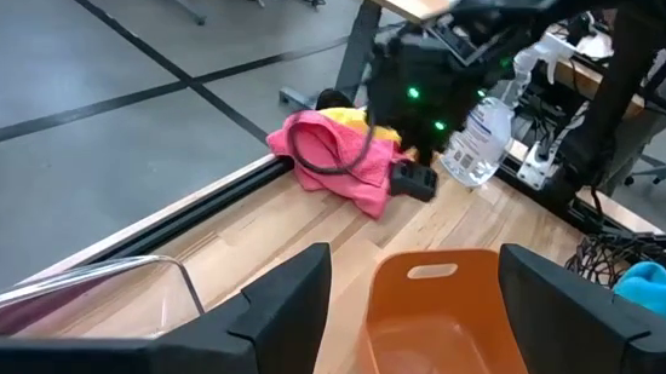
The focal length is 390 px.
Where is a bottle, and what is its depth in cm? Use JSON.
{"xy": [471, 160], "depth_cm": 69.6}
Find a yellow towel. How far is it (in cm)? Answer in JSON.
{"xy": [348, 115], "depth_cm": 66.8}
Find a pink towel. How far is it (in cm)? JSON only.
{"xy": [328, 142], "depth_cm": 58.8}
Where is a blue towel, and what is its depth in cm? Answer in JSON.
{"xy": [646, 287], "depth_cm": 47.8}
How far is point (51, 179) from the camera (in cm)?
145.7
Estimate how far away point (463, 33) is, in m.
0.37
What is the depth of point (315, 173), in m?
0.58
